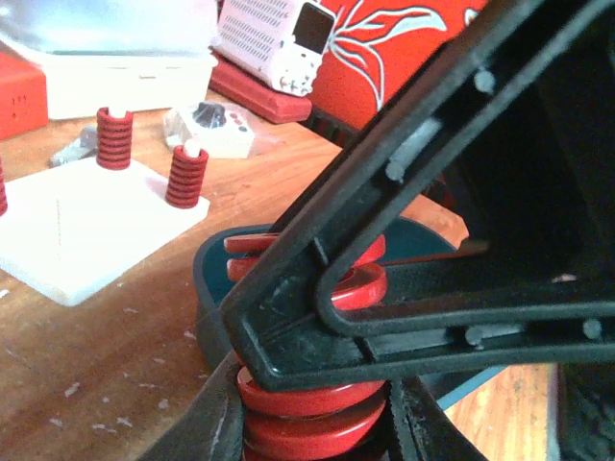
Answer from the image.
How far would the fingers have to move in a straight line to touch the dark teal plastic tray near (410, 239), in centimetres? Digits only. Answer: 27.3
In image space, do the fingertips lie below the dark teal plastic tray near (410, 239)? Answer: yes
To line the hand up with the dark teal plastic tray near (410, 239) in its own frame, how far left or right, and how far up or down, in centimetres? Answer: 8.7 right and 8.4 down
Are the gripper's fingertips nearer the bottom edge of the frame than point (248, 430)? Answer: no
